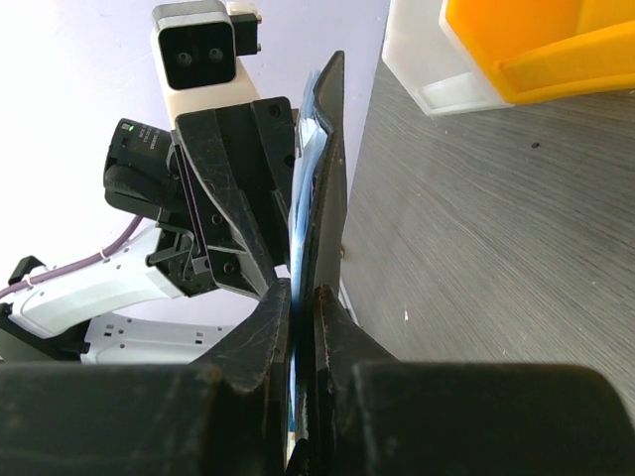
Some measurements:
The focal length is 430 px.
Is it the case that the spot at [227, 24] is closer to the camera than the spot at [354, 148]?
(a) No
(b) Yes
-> b
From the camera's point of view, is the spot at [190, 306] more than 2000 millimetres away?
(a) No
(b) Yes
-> a
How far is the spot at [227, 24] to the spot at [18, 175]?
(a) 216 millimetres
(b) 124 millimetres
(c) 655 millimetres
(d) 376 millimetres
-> c
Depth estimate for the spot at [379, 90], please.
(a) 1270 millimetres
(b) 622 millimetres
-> b
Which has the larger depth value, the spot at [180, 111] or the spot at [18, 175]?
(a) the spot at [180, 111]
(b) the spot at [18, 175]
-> b
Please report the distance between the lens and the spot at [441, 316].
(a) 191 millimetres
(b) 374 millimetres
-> b
